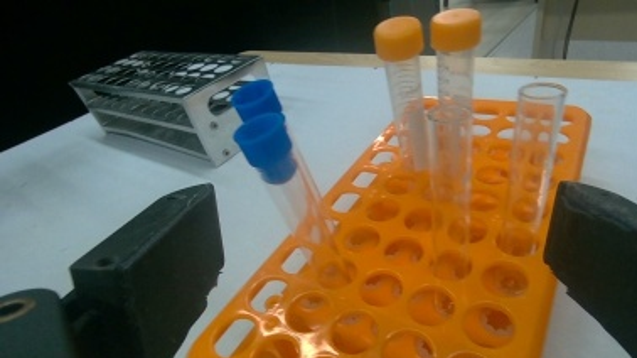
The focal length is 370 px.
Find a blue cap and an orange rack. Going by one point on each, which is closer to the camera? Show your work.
Blue cap: pixel (262, 137), depth: about 11.2 cm
Orange rack: pixel (403, 333), depth: about 13.7 cm
Comparison: 11.2 < 13.7
Closer: blue cap
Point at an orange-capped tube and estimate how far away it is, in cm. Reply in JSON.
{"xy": [398, 31], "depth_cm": 15.6}
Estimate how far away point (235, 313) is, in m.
0.158
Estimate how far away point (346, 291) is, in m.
0.157
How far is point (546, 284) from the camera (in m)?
0.141
